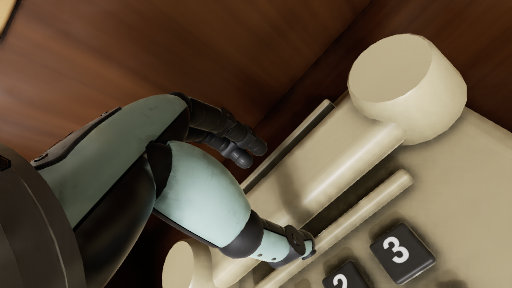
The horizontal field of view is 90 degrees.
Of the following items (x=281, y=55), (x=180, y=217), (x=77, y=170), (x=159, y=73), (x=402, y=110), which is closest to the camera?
(x=77, y=170)

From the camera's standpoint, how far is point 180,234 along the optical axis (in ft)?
1.034

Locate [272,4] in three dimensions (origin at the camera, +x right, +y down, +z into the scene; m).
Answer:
(0.014, -0.116, 0.212)

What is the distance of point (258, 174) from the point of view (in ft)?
0.625

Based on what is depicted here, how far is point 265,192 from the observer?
0.162 m

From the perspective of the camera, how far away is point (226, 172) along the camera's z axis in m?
0.087

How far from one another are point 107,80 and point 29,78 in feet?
0.161

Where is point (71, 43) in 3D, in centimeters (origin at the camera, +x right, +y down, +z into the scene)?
(-13.0, -7.1, 18.0)

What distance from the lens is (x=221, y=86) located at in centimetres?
24.4

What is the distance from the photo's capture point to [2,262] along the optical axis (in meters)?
0.032

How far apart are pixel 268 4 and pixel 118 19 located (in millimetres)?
115

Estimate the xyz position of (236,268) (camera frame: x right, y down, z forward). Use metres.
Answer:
(-0.012, 0.079, 0.162)

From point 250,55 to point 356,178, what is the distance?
150mm

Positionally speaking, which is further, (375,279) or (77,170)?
(375,279)

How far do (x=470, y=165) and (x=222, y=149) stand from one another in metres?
0.133

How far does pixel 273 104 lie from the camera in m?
0.281

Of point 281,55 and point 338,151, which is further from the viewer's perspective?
point 281,55

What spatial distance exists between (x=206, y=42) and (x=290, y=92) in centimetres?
10.3

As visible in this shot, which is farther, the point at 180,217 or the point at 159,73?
the point at 159,73

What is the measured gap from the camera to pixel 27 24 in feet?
0.542

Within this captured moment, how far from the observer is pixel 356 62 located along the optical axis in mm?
136

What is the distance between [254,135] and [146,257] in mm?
275

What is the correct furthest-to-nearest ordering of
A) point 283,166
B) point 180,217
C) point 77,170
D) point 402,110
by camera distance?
1. point 283,166
2. point 402,110
3. point 180,217
4. point 77,170
